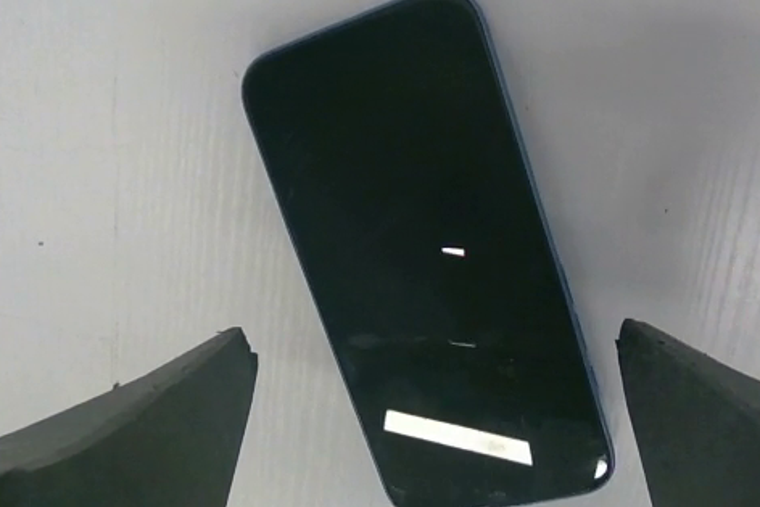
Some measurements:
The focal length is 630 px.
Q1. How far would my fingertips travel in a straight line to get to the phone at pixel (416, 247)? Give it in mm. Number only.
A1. 35

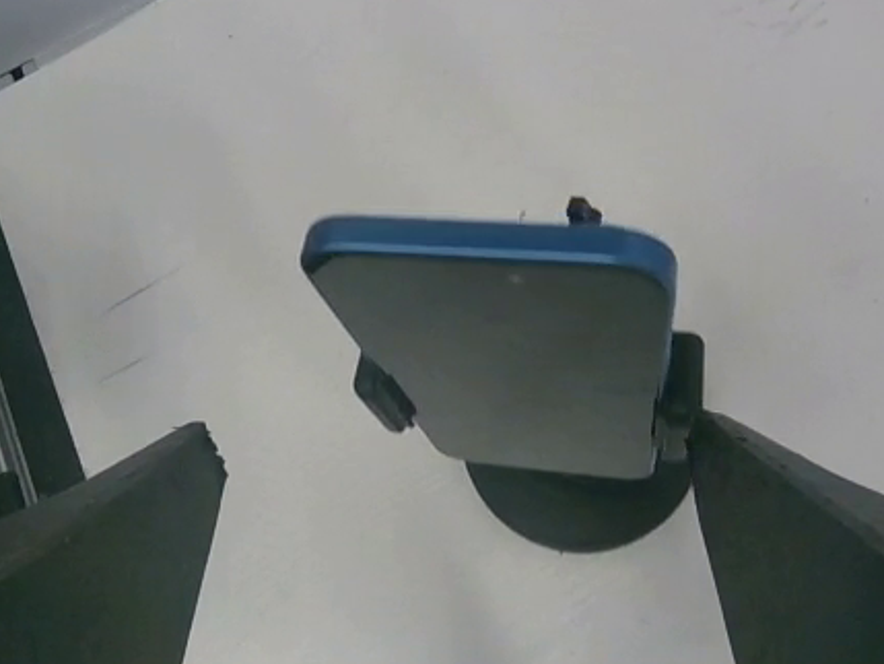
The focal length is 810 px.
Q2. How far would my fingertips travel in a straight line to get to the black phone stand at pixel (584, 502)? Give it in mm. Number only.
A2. 227

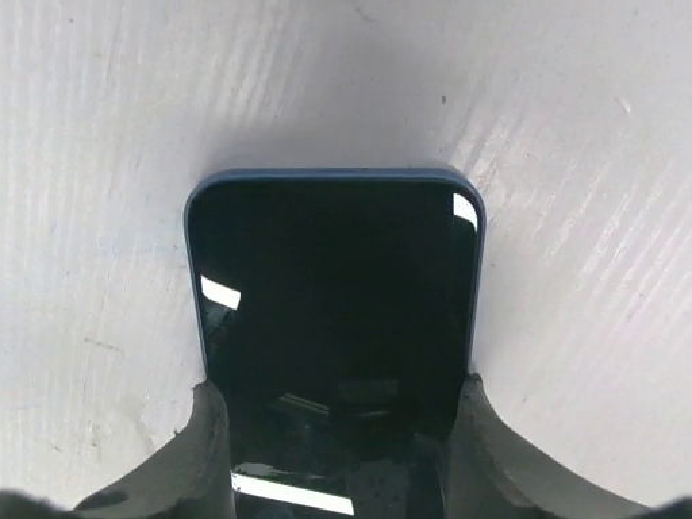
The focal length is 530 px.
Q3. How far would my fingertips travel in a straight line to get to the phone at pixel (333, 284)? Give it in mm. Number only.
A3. 37

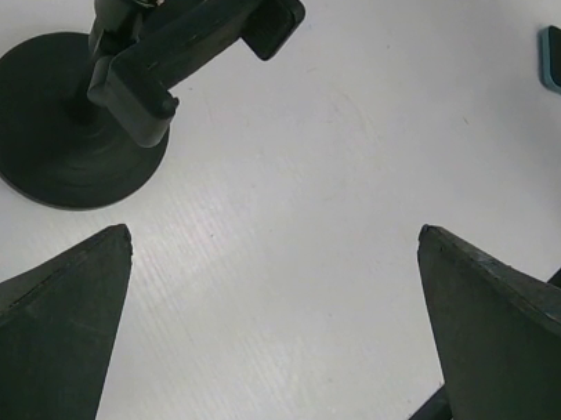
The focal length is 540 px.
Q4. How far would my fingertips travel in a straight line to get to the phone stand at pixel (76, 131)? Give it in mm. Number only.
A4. 214

